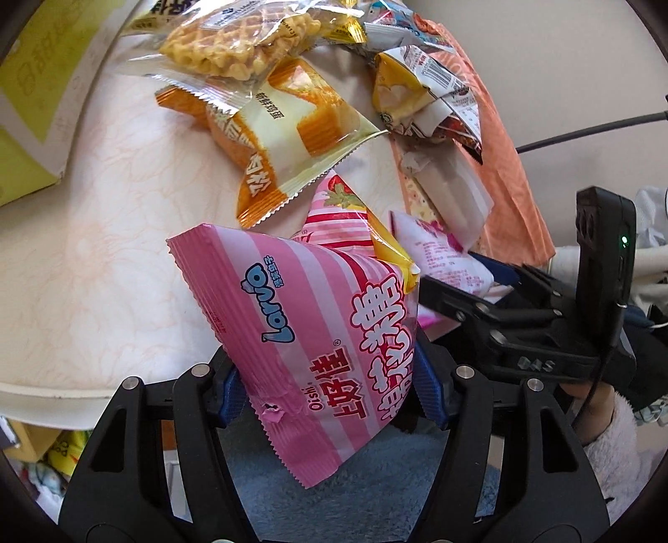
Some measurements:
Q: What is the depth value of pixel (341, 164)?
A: I'd say 162 millimetres.
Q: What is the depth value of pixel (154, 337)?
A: I'd say 102 millimetres.
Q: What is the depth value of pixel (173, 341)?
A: I'd say 107 millimetres.
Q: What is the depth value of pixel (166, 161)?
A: I'd say 113 millimetres.
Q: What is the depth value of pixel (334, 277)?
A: I'd say 76 millimetres.
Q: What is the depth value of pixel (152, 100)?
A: I'd say 108 millimetres.
